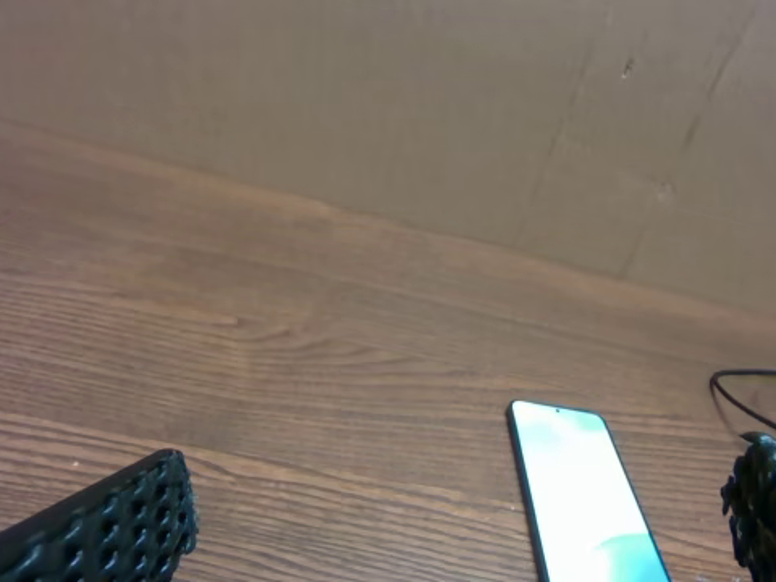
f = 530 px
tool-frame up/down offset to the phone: 18.4 cm down
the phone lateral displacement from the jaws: 8.3 cm to the right
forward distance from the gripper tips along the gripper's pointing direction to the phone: 14.7 cm
